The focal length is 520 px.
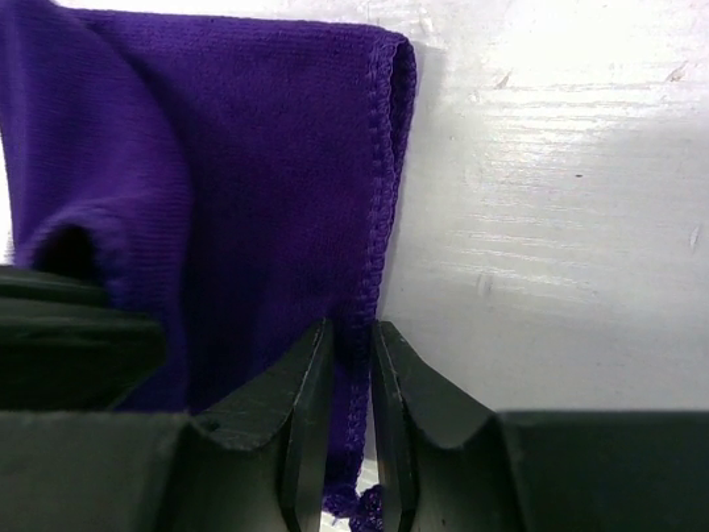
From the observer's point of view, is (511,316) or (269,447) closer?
(269,447)

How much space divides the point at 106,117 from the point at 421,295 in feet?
0.329

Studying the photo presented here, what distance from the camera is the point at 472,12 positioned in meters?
0.121

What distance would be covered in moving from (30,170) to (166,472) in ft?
0.453

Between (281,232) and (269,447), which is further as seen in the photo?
(281,232)

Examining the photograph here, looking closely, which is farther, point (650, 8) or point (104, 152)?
point (104, 152)

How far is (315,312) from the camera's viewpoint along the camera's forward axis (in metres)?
0.145

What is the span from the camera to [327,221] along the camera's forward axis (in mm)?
140

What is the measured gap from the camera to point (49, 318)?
0.249 ft

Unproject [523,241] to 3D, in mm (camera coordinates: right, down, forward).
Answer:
(41, -6, 127)

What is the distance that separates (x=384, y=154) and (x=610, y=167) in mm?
53

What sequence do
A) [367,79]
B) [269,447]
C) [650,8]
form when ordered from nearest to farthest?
[269,447] < [650,8] < [367,79]

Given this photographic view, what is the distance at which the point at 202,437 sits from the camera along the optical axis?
0.127 ft

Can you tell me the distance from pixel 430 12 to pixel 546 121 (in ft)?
0.129

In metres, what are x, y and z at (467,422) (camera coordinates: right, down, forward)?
(0.016, 0.023, 0.076)

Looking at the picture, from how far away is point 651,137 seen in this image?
0.111 m

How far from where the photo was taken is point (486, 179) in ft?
0.419

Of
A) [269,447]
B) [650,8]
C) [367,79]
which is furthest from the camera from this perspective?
[367,79]

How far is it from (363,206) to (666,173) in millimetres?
70

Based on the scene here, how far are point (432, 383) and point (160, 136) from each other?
10.0cm

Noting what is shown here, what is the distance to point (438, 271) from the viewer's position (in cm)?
13.8

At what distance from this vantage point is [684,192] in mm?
110

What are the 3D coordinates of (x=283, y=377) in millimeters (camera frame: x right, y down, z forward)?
(-13, 21, 98)
